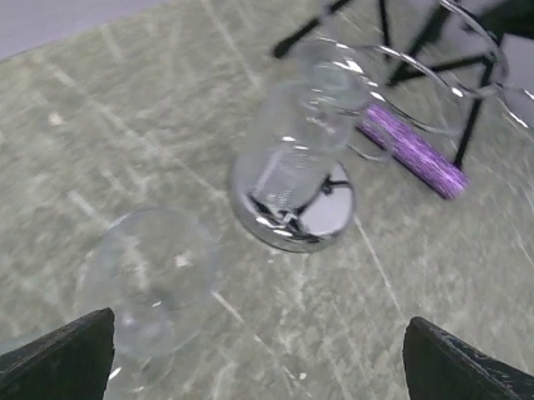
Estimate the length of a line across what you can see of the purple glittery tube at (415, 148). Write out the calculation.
Actual size ≈ 3.9 cm
Edge pixels: (403, 164), (423, 139)
Size in pixels = sqrt((423 - 403)^2 + (164 - 139)^2) = 32 px
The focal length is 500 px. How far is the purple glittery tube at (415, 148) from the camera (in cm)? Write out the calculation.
Distance from the camera = focal length * actual size / size in pixels = 500 * 3.9 / 32 = 60.9 cm
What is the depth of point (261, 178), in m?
0.48
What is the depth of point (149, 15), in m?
0.60
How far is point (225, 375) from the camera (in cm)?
45.4
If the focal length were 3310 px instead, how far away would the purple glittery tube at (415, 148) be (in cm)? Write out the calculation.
Distance from the camera = focal length * actual size / size in pixels = 3310 * 3.9 / 32 = 403.4 cm
